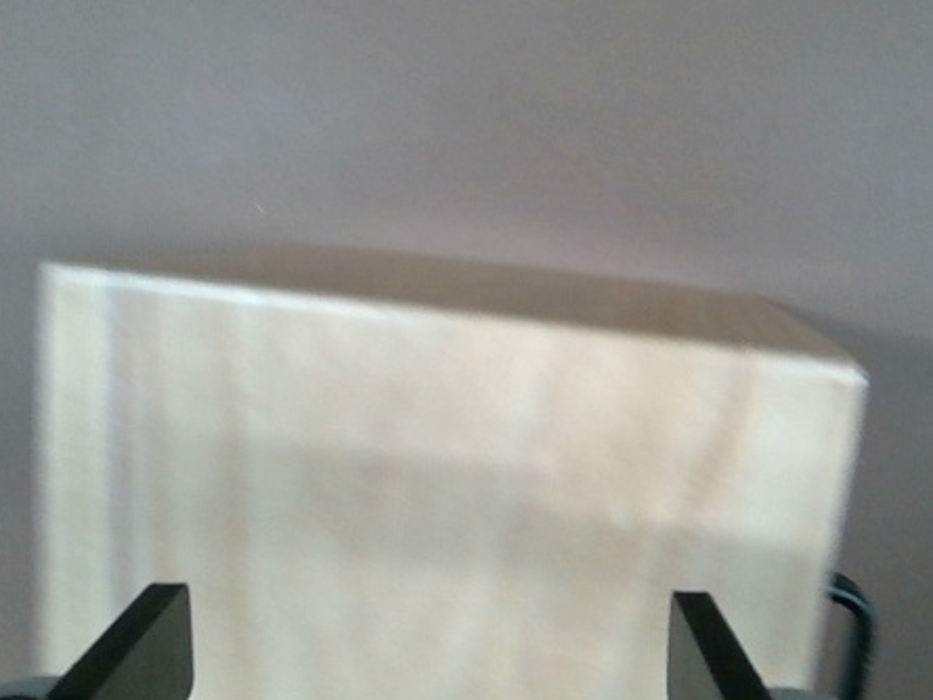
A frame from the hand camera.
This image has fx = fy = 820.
Input: Looking down the gripper's axis, how far ahead of the tips is the block at x=430, y=483? A rough figure will do.
Output: 9 centimetres.
